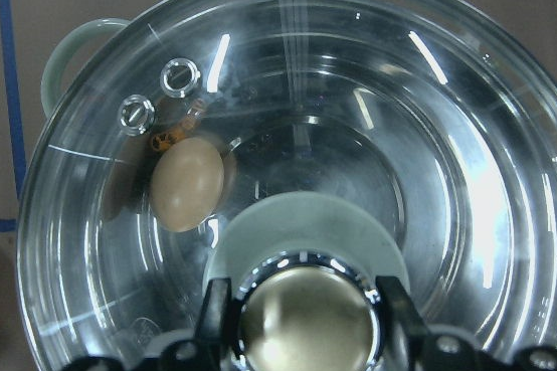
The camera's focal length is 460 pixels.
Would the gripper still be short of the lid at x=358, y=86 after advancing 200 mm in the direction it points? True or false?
False.

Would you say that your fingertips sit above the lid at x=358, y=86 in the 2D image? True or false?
False.

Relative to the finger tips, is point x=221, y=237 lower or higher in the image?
In the image, point x=221, y=237 appears higher than the finger tips.

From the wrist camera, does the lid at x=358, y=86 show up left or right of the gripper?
Measured against the claw, the lid at x=358, y=86 lies right.

